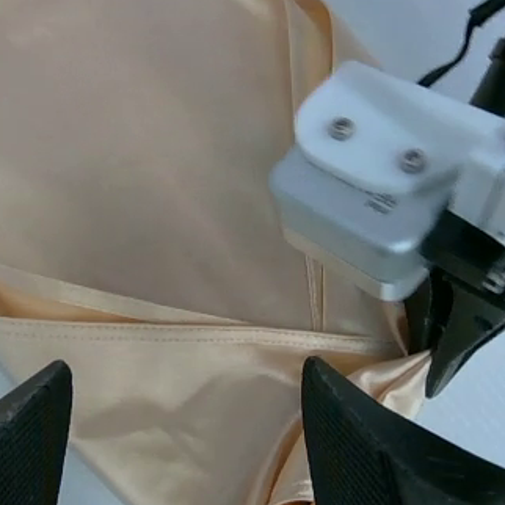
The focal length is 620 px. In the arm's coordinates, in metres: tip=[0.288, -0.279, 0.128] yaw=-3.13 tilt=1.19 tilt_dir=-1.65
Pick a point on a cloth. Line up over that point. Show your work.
Cloth: pixel (138, 88)
Where the gripper would land: (128, 421)
Gap right in the image ≈ 0.001 m
Gap up in the image ≈ 0.156 m
Image right, in the arm's axes = (cos(yaw), sin(yaw)) = (cos(-3.13), sin(-3.13)) = (-1.000, -0.012)
Image up, in the arm's axes = (-sin(yaw), cos(yaw)) = (0.012, -1.000)
Move = gap right × image right + gap up × image up = 0.001 × (-1.000, -0.012) + 0.156 × (0.012, -1.000) = (0.001, -0.156) m
Target = tip + move = (0.288, -0.279) + (0.001, -0.156) = (0.289, -0.435) m
Distance to move = √(0.001² + (-0.156)²) = 0.156 m
Lined up already (within 0.02 m)? 0.156 ≥ 0.02, so no
